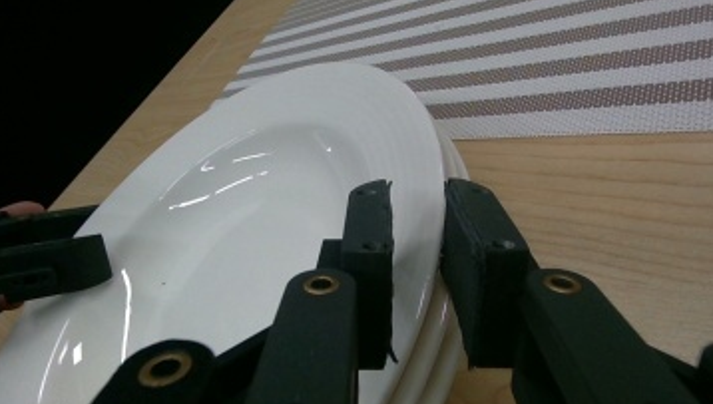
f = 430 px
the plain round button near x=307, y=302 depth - not in the image
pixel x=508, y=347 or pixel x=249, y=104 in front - pixel x=508, y=347
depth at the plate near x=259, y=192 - 21.6 centimeters
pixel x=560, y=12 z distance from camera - 21.8 centimeters
